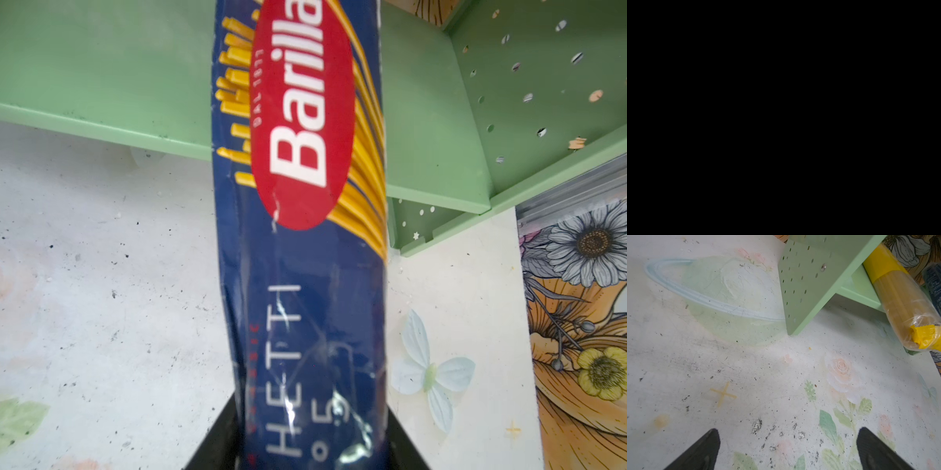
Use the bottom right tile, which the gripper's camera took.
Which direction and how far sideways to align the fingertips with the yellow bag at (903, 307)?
The lateral offset of the yellow bag at (903, 307) from the gripper fingertips is 6.5 inches to the right.
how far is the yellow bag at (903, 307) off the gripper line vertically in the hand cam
According to the wrist camera, the yellow bag at (903, 307) sits relative to the claw's center line at 2.2 inches up.
